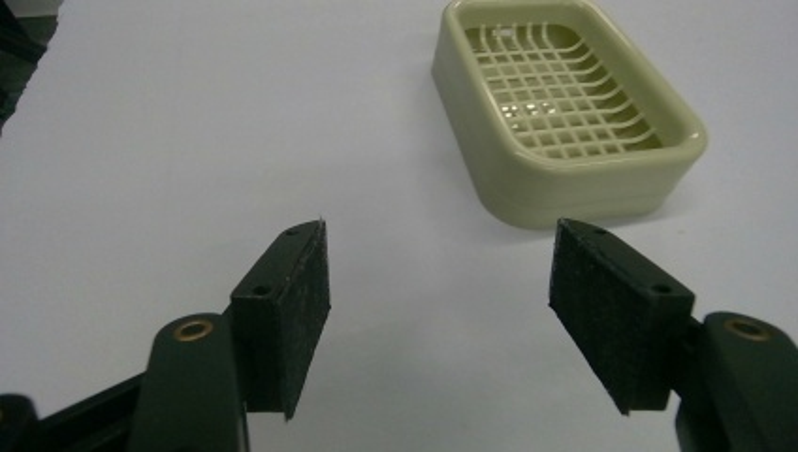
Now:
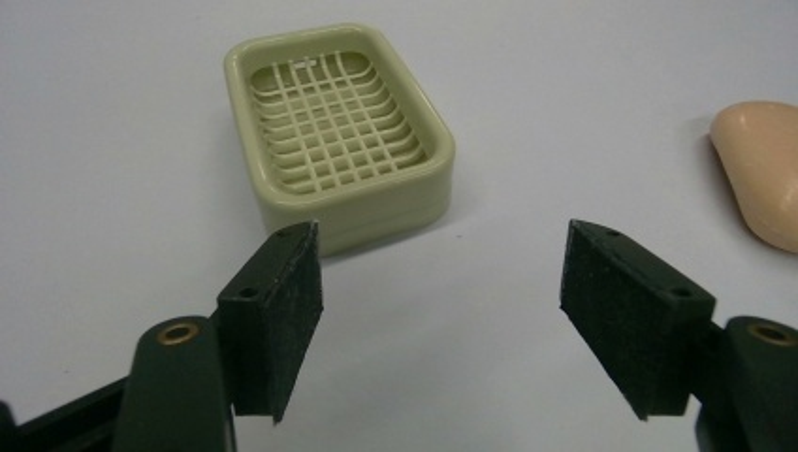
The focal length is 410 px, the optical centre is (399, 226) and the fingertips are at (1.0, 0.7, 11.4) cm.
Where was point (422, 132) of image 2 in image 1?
[657, 116]
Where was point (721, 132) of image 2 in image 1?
out of view
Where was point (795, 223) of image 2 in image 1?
out of view
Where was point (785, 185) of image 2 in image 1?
out of view
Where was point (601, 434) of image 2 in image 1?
out of view
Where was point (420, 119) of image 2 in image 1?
[656, 102]
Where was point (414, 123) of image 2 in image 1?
[645, 105]
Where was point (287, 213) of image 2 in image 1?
[535, 176]
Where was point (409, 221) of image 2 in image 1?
[632, 206]
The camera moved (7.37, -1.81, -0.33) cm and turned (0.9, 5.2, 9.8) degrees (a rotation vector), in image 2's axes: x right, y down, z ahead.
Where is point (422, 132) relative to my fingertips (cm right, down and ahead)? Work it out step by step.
In image 1: (657, 116)
Lens distortion: small
Corrected for the turn = (657, 116) rotated by (-0.9, -5.2, -9.8) degrees = (587, 91)
Parallax in x = 587 - 422 = 165 px
Pixels from centre = 587 - 399 = 188 px
Depth = (focal length × move right - pixels from centre × move ahead) / parallax = (410 × 7.37 - 188 × (-0.33)) / 165 = (3021.7 - (-62.04)) / 165 = 3083.74 / 165 = 18.7 cm
Right of the camera = (x - centre x) × depth / focal length = (422 - 399) × 18.7 / 410 = 1.0 cm
Down from the camera = (y - centre y) × depth / focal length = (132 - 226) × 18.7 / 410 = -4.3 cm
Offset = (right, down, depth) - fingertips = (1.0, -4.3, 18.7) - (1.0, 0.7, 11.4) = (0.0, -5.0, 7.3) cm
Between the fingers? no
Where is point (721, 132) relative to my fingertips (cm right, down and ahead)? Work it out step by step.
In image 1: out of view, so can't triangulate
Depth ≈ 20.6 cm
Right of the camera ≈ 16.4 cm
Down from the camera ≈ -4.8 cm
Offset = (right, down, depth) - fingertips = (16.4, -4.8, 20.6) - (1.0, 0.7, 11.4) = (15.4, -5.5, 9.2) cm
Between the fingers? no
